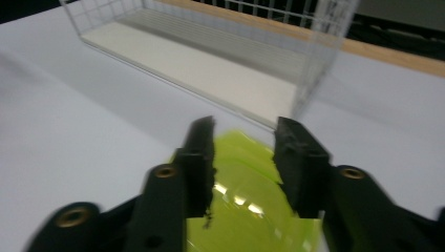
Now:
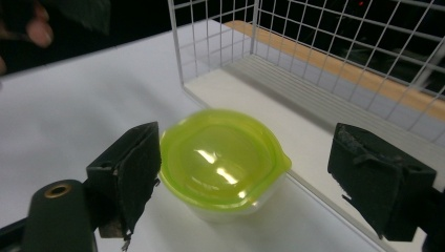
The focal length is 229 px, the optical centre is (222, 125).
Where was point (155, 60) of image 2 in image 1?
[58, 25]
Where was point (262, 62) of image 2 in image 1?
[153, 13]
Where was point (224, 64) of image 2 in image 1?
[118, 18]
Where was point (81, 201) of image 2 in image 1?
on the gripper
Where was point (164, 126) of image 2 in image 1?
[64, 67]
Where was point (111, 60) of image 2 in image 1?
[12, 29]
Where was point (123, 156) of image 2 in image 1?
on the gripper
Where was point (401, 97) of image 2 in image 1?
[262, 24]
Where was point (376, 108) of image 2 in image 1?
[235, 30]
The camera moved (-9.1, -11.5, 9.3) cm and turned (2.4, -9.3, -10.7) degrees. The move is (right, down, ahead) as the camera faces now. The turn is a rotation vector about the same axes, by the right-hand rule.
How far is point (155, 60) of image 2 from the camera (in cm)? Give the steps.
Same point in image 1: (58, 25)
Lens distortion: small
Without the rotation = (58, 25) rotated by (-2.4, 9.3, 10.7) degrees = (128, 22)
Parallax in y = 22 - 60 = -38 px
Pixels from centre = 22 - 125 = -103 px
Depth = (focal length * move down - pixels from centre * move ahead) / parallax = (229 * (-11.5) - (-103) * 9.3) / (-38) = (-2633.5 - (-957.9)) / (-38) = -1675.6 / (-38) = 44.1 cm
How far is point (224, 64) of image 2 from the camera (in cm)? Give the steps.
Same point in image 1: (118, 18)
Lens distortion: small
Without the rotation = (118, 18) rotated by (-2.4, 9.3, 10.7) degrees = (180, 22)
Parallax in x = 180 - 224 = -44 px
Pixels from centre = 180 - 222 = -42 px
Depth = (focal length * move right - pixels from centre * move ahead) / parallax = (229 * (-9.1) - (-42) * 9.3) / (-44) = (-2083.9 - (-390.6)) / (-44) = -1693.3 / (-44) = 38.5 cm
